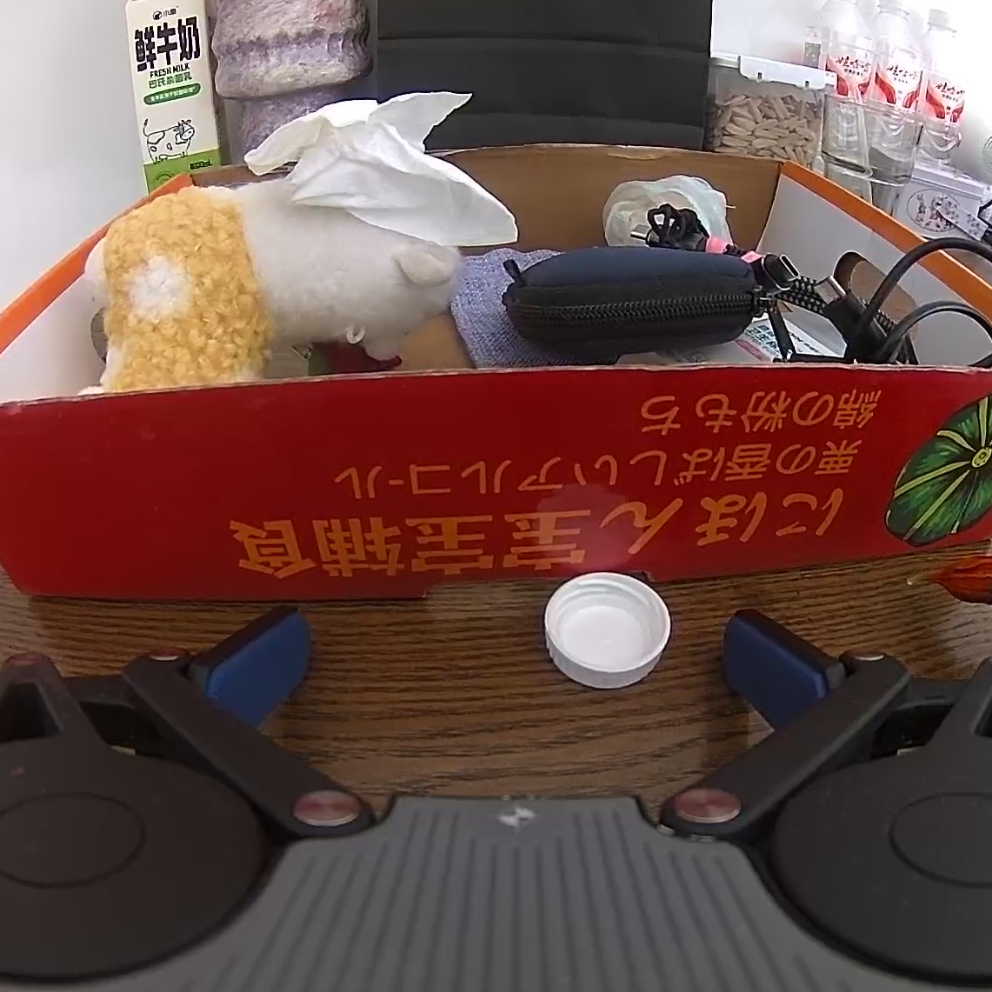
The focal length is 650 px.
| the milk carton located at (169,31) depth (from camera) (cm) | 39.6 |
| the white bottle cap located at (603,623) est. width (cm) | 3.0 |
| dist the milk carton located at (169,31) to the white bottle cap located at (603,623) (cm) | 56.0 |
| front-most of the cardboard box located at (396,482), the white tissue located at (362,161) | cardboard box |
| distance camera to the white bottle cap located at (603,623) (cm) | 15.2 |
